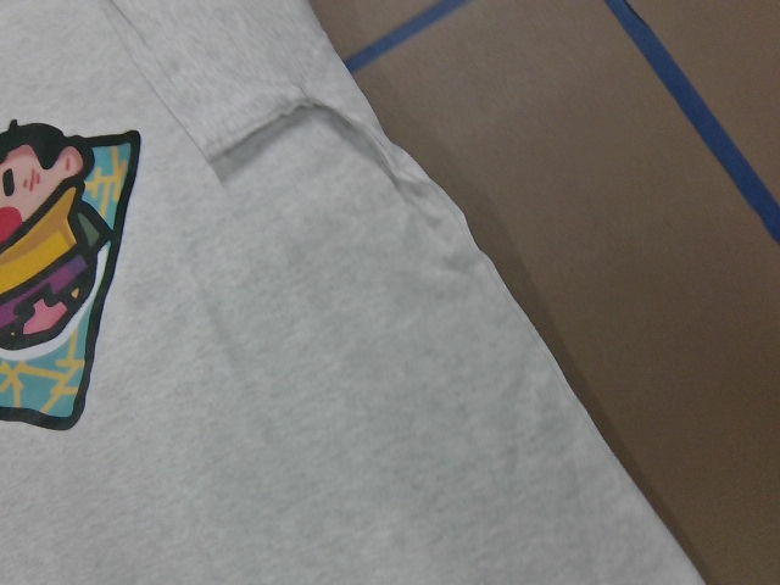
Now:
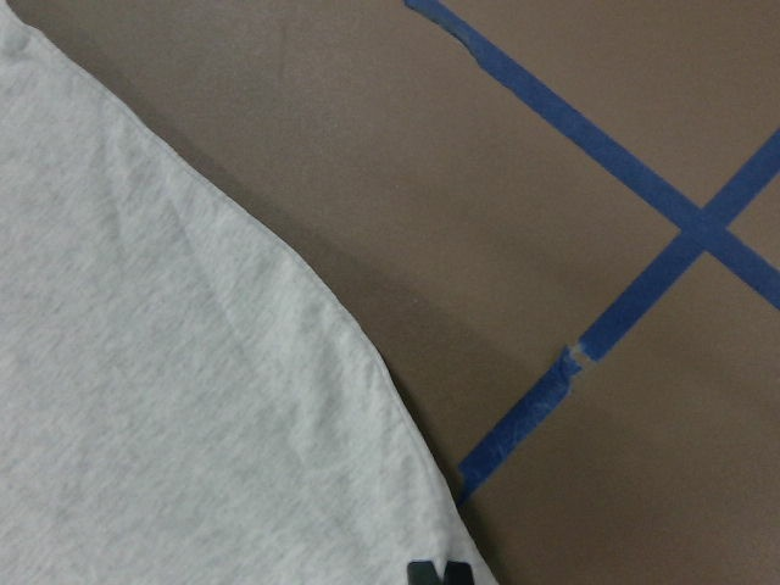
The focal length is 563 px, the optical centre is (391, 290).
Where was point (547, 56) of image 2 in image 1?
out of view
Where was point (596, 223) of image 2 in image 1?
out of view
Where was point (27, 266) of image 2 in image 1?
[421, 461]
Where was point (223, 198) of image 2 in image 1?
[627, 485]
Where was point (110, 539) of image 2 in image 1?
out of view
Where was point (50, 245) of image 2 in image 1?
[447, 452]
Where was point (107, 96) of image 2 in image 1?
[534, 341]
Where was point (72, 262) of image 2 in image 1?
[465, 478]
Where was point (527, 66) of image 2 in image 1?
out of view
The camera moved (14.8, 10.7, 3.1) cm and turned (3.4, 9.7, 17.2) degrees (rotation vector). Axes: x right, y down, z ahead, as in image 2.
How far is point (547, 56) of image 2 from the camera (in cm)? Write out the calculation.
Same point in image 1: out of view, so can't triangulate
Depth by eye: about 21.4 cm
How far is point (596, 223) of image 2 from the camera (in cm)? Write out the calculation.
Same point in image 1: out of view, so can't triangulate
Depth by eye: about 20.2 cm
